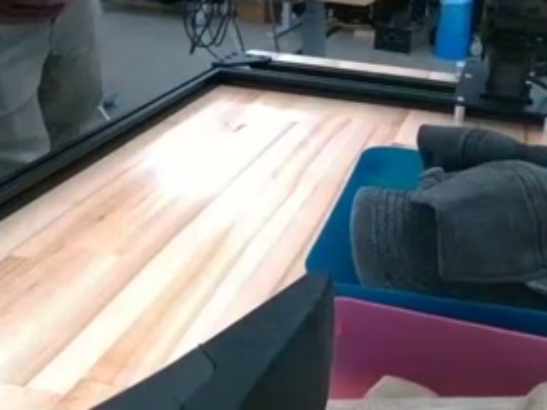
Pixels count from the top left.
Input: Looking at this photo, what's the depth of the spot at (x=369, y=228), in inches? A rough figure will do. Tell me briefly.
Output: In camera coordinates, the spot at (x=369, y=228) has a depth of 15in.
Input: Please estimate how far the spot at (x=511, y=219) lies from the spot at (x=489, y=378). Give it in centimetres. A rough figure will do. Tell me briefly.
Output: A string stretched from the spot at (x=511, y=219) to the spot at (x=489, y=378) would measure 9cm.
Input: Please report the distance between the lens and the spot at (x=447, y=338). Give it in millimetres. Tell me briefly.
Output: In this image, the depth of the spot at (x=447, y=338) is roughly 337mm.
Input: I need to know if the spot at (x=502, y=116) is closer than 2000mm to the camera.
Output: Yes
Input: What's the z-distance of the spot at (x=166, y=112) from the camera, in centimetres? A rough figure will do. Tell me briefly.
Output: From where the picture was taken, the spot at (x=166, y=112) is about 78cm away.
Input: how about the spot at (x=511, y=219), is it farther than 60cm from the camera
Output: No
